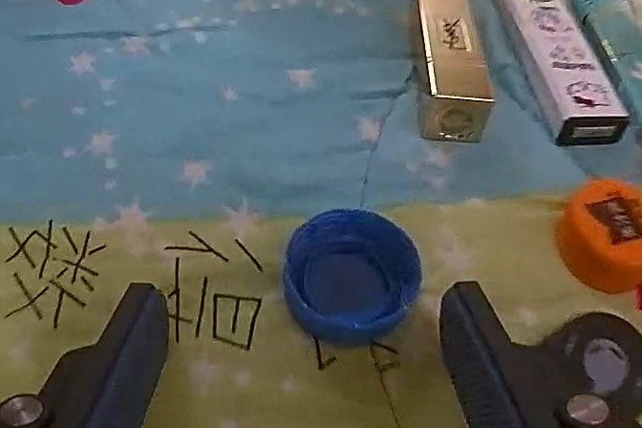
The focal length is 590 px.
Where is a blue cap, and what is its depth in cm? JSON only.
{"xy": [352, 275], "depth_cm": 13.4}
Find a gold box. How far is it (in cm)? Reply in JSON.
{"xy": [452, 73], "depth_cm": 16.6}
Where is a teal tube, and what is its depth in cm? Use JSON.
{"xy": [633, 58], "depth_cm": 18.6}
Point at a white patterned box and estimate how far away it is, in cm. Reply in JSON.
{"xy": [562, 63], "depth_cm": 18.1}
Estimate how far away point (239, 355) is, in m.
0.122
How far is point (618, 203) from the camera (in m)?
0.141
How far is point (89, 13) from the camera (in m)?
0.199
